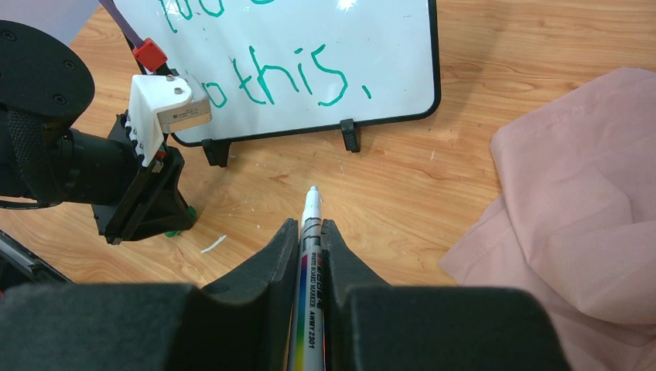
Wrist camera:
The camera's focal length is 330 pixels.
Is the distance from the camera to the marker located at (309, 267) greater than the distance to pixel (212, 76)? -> No.
